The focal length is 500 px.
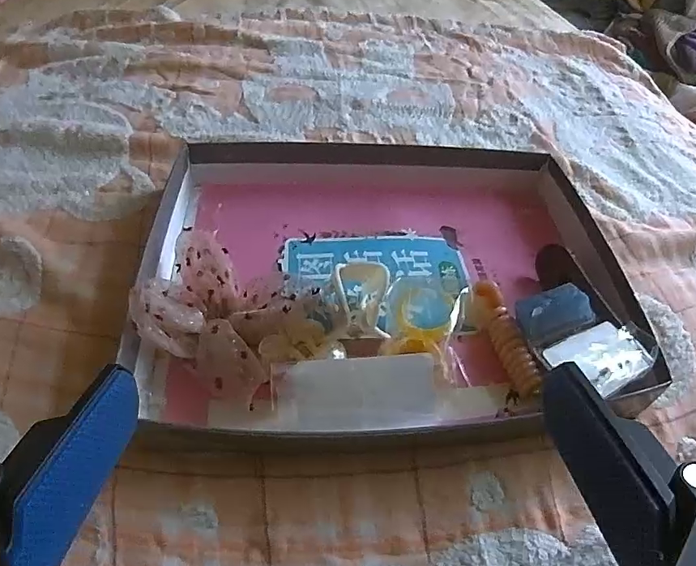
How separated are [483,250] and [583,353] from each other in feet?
0.428

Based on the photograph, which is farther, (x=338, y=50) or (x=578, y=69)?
(x=578, y=69)

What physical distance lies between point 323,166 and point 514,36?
0.462m

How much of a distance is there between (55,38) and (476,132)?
1.918 feet

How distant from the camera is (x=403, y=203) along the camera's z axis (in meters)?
0.379

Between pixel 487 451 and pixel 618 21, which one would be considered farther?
pixel 618 21

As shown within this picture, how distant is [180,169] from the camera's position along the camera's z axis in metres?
0.343

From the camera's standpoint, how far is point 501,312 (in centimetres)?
29.5

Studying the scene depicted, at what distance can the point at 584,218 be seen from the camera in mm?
343

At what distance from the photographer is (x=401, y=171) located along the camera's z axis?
38.4 centimetres

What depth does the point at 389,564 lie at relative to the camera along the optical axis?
0.699 feet

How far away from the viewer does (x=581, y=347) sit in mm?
246

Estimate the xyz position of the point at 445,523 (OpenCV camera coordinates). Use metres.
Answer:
(0.049, 0.122, 0.228)

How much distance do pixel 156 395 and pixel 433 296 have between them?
0.174 m

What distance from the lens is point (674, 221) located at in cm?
40.0

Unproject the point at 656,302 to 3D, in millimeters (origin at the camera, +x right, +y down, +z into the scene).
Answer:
(233, 20, 326)

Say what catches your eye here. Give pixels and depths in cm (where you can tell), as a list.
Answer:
- box [582,225]: 34.7 cm
- dotted bow [209,322]: 26.3 cm
- spiral tie [509,342]

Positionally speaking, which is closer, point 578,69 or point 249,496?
point 249,496
